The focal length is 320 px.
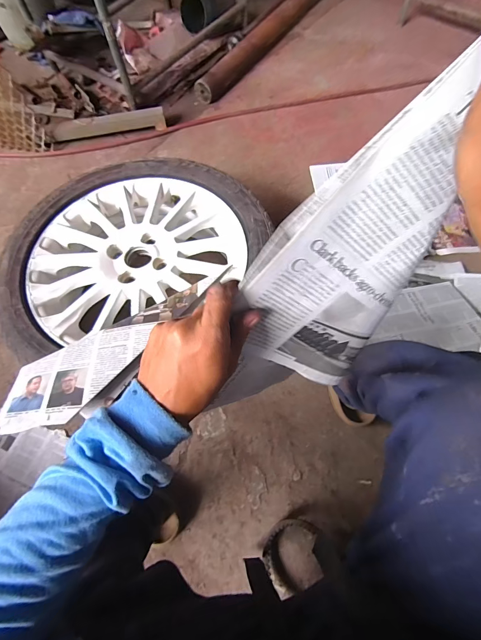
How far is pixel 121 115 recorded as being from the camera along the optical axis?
1.12m

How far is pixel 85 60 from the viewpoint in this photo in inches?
55.70

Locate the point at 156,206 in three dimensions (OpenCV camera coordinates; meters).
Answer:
(-0.193, -0.263, 0.746)

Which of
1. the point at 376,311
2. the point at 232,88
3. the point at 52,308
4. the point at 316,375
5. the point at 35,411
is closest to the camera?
the point at 376,311

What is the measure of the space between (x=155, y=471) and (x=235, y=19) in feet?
5.90

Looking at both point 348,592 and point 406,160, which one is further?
point 348,592

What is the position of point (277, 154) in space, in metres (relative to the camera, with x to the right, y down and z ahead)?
(0.116, -0.523, 1.021)

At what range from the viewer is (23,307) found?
1.990ft

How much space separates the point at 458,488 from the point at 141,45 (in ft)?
5.56

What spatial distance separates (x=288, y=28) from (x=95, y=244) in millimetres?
1513

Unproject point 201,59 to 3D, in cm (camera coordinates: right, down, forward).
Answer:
(-16.0, -105.8, 131.0)

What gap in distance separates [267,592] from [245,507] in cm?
21.7

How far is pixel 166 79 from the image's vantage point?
120.0 centimetres

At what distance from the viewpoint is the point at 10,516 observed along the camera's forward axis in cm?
21.4

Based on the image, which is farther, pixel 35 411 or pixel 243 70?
pixel 243 70

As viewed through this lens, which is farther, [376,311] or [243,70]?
[243,70]

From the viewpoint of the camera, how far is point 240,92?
1.25m

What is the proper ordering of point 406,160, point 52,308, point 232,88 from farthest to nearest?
point 232,88, point 52,308, point 406,160

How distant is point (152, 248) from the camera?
0.68m

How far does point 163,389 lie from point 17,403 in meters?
0.37

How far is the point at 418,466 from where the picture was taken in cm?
31.1

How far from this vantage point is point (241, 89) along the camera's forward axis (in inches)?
49.64

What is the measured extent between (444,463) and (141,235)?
0.64m
